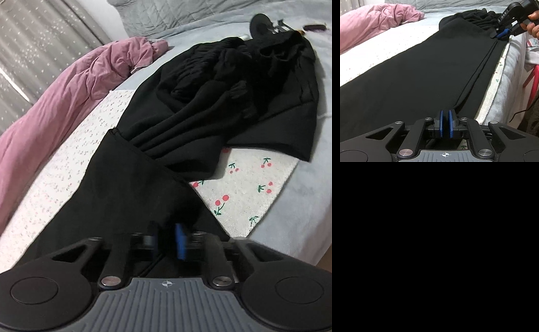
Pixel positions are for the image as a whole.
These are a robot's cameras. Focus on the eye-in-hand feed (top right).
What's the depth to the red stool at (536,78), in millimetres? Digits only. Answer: 468
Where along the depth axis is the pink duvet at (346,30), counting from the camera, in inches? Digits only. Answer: 22.9
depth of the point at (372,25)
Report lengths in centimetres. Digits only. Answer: 74.7
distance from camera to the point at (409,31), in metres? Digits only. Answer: 0.639
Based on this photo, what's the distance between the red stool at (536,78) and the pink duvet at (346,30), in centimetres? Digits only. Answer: 97.4
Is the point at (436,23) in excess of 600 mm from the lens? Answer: Yep
